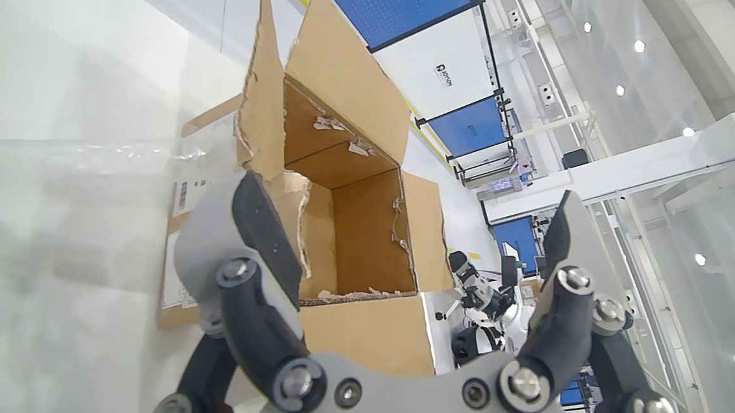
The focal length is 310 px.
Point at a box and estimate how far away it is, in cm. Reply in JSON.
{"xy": [322, 129], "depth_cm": 43.2}
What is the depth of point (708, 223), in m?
6.182
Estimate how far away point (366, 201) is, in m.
0.588
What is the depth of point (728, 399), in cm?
557.2
